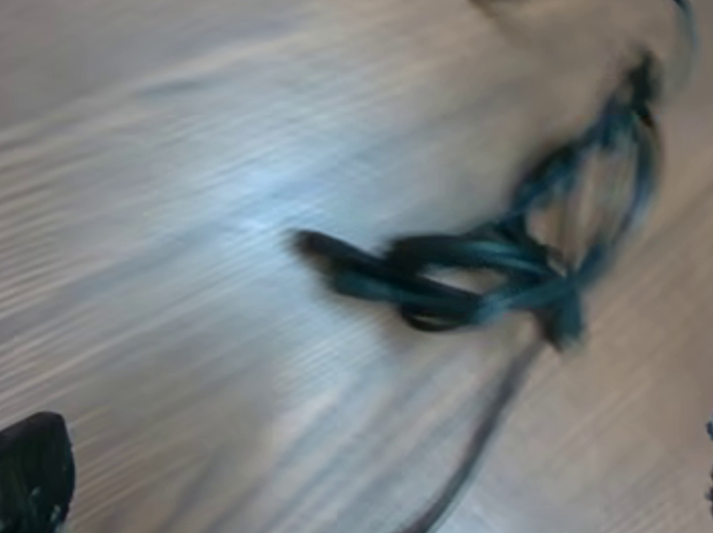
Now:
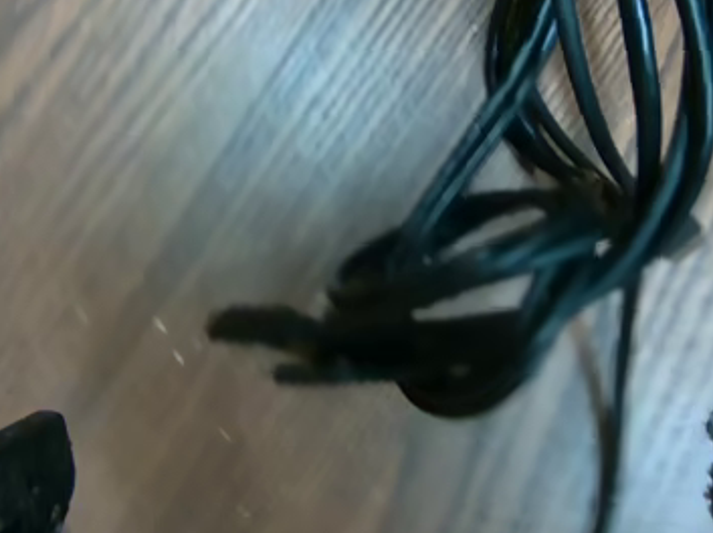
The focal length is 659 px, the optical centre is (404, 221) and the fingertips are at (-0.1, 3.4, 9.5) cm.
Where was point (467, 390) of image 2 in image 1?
[449, 318]
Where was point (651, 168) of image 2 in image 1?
[592, 253]
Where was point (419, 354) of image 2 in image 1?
[416, 290]
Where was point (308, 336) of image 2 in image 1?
[356, 263]
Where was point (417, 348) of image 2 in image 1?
[416, 287]
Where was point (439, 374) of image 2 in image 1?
[425, 306]
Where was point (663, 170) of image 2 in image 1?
[597, 256]
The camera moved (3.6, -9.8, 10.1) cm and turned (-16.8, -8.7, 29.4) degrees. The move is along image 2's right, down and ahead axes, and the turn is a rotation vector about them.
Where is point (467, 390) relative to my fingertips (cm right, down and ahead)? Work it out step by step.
Match in image 1: (449, 318)
Lens distortion: small
Without the rotation = (449, 318) rotated by (16.8, 8.7, -29.4) degrees = (542, 70)
Shift in y = 70 − 390 = -320 px
Pixels from centre = 70 − 221 = -151 px
Depth = (focal length × move down − pixels from centre × move ahead) ÷ shift = (659 × (-9.8) − (-151) × 10.1) ÷ (-320) = (-6458.2 − (-1525.1)) ÷ (-320) = -4933.1 ÷ (-320) = 15.4 cm
Right of the camera = (x − centre x) × depth ÷ focal length = (467 − 404) × 15.4 ÷ 659 = 1.5 cm
Down from the camera = (y − centre y) × depth ÷ focal length = (390 − 221) × 15.4 ÷ 659 = 3.9 cm
From the fingertips = (right, down, depth) − fingertips = (1.5, 3.9, 15.4) − (-0.1, 3.4, 9.5) = (1.6, 0.5, 5.9) cm
If I closed now, would that point be between the fingertips? no
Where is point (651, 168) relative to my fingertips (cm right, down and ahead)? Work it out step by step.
Match in image 1: (592, 253)
Lens distortion: small
Without the rotation = (592, 253) rotated by (16.8, 8.7, -29.4) degrees = (654, -76)
Shift in y = -76 − 168 = -244 px
Pixels from centre = -76 − 221 = -297 px
Depth = (focal length × move down − pixels from centre × move ahead) ÷ shift = (659 × (-9.8) − (-297) × 10.1) ÷ (-244) = (-6458.2 − (-2999.7)) ÷ (-244) = -3458.5 ÷ (-244) = 14.2 cm
Right of the camera = (x − centre x) × depth ÷ focal length = (651 − 404) × 14.2 ÷ 659 = 5.3 cm
Down from the camera = (y − centre y) × depth ÷ focal length = (168 − 221) × 14.2 ÷ 659 = -1.1 cm
From the fingertips = (right, down, depth) − fingertips = (5.3, -1.1, 14.2) − (-0.1, 3.4, 9.5) = (5.4, -4.5, 4.7) cm
If I closed now, would that point be between the fingertips? no
